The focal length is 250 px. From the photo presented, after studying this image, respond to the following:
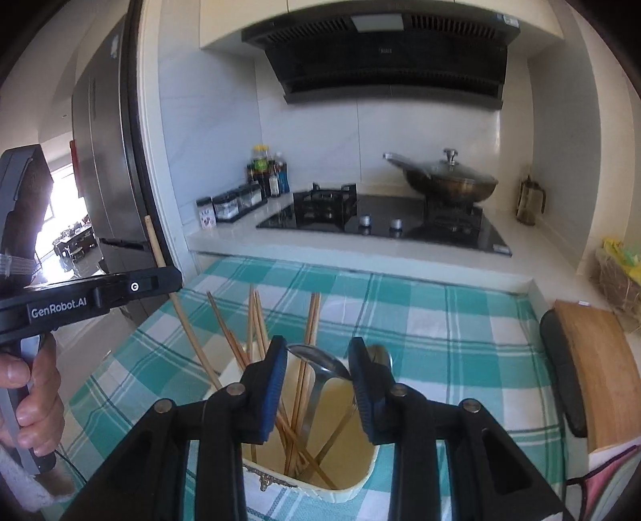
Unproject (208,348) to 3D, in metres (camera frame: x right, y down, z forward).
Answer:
(-0.200, 0.132, 0.412)

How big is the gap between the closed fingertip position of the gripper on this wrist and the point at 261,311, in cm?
14.5

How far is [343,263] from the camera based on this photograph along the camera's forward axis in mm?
581

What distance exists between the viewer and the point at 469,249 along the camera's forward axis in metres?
0.529

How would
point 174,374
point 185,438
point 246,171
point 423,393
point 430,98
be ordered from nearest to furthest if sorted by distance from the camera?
point 185,438
point 423,393
point 174,374
point 430,98
point 246,171

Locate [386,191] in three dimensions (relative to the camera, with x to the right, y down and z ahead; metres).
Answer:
(0.297, -0.368, 0.982)

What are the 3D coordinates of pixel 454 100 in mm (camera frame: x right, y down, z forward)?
(504, -643, 618)

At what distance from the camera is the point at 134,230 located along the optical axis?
789mm

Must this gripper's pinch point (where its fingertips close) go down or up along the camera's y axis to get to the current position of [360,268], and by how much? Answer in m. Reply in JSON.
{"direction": "up", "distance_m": 0.057}

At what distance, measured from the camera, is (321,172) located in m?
1.055

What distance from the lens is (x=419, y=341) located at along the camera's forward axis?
1.275 ft

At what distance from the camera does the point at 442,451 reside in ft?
0.718

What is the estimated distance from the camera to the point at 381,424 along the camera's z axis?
0.067 meters

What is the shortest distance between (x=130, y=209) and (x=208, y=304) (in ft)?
2.012

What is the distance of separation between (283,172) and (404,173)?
23.23 inches

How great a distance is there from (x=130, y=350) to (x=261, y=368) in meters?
0.496

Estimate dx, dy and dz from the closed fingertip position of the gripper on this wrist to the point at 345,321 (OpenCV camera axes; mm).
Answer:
(53, 46, 321)

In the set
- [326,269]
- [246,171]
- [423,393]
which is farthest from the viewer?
[246,171]

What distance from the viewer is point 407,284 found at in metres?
0.519

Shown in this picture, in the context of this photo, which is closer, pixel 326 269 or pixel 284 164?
pixel 326 269

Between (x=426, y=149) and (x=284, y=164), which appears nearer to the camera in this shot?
(x=426, y=149)

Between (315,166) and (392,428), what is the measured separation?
112.4cm

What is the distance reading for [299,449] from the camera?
8.35 inches

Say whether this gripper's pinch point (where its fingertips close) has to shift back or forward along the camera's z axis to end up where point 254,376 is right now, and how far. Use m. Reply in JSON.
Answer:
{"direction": "back", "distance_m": 0.041}

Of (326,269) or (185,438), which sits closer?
(185,438)

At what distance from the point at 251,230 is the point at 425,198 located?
22.21 inches

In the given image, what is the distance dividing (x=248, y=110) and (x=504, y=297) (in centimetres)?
118.5
